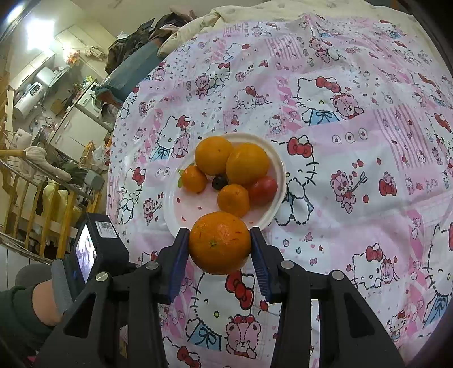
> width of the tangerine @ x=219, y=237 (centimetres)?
3.9 centimetres
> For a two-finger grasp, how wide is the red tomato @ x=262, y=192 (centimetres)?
3.9 centimetres
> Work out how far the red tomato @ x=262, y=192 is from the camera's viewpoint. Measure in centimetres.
21.0 centimetres
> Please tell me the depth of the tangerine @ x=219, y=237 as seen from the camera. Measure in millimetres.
101 millimetres
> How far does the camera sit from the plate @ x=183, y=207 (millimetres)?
284 millimetres
